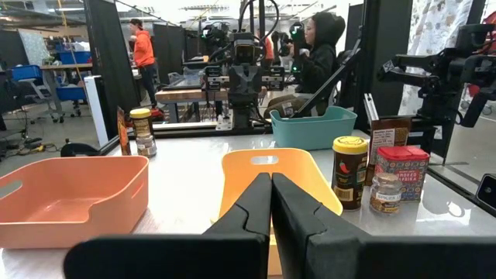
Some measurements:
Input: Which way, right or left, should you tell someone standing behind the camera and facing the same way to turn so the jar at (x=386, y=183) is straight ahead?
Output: right
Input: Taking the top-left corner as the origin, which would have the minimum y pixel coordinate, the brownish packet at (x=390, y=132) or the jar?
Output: the brownish packet
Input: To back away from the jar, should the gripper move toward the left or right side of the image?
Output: left
